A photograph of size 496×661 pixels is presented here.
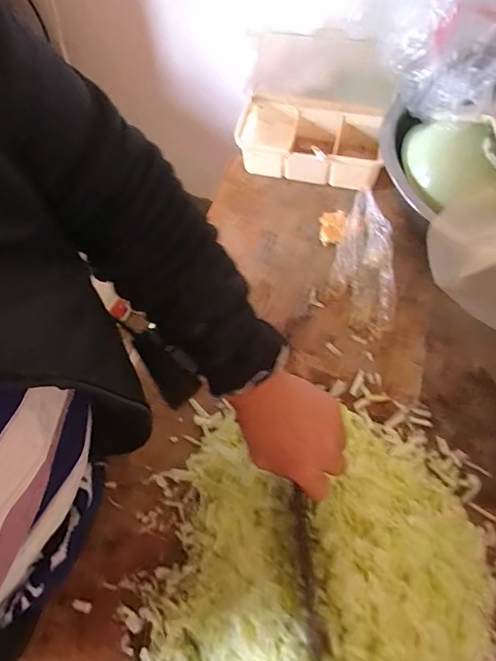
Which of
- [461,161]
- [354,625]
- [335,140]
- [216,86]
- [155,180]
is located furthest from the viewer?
[216,86]

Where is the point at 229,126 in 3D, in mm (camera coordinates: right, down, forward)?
(-37, -431, 844)

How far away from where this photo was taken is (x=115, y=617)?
428mm

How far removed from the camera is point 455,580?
16.09 inches

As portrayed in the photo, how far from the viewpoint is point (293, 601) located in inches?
14.81

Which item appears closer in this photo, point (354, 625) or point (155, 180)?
point (155, 180)

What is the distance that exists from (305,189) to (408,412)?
1.097 ft

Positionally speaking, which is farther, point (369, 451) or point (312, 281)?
point (312, 281)

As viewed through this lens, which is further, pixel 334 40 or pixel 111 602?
pixel 334 40

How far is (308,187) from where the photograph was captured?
610 mm

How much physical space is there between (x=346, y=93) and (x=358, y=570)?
581mm

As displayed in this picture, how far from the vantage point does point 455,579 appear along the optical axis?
409mm

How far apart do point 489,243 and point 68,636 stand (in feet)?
1.81

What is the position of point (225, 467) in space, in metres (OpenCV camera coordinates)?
(-0.021, 0.128, 0.439)

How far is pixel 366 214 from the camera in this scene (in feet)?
1.78

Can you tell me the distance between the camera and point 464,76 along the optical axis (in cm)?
46.5

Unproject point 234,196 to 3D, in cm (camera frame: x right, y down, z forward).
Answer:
(-1.9, -20.1, 60.8)

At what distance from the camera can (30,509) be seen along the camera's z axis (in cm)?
24.8

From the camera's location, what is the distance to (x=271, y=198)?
608 millimetres

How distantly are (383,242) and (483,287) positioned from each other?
12.3 cm

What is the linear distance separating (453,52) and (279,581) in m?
0.57

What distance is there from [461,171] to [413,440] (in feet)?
1.01

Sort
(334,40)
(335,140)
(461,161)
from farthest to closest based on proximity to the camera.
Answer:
(335,140) → (334,40) → (461,161)
